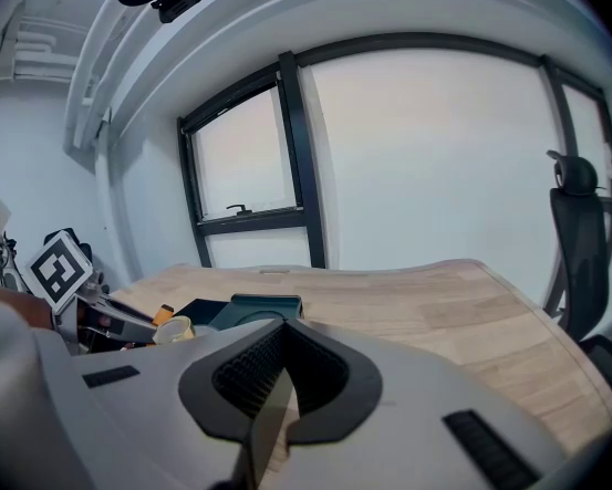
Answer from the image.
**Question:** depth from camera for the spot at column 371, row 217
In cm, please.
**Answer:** 77.5 centimeters

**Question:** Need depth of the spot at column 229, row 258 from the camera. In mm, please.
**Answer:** 1086 millimeters

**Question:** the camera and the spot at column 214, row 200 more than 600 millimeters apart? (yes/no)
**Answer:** yes

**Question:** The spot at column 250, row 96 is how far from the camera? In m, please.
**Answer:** 0.692 meters

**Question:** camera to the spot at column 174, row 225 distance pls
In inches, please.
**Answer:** 34.9 inches

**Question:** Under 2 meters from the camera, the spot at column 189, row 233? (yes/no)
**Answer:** yes

